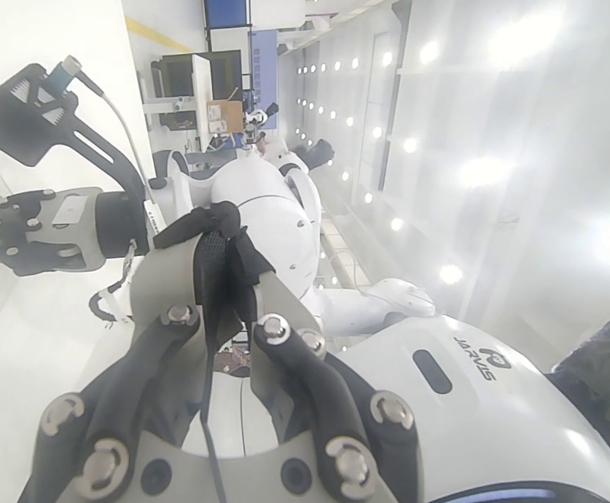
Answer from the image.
Check which of the surface at (558, 243) and the surface at (18, 294) is farther from the camera. the surface at (558, 243)
closer one? the surface at (208, 36) / the surface at (607, 395) the surface at (607, 395)
What's the depth to the surface at (264, 37)? 18.3 ft
How far away from the viewer does the surface at (200, 61) sit? 6.4 ft
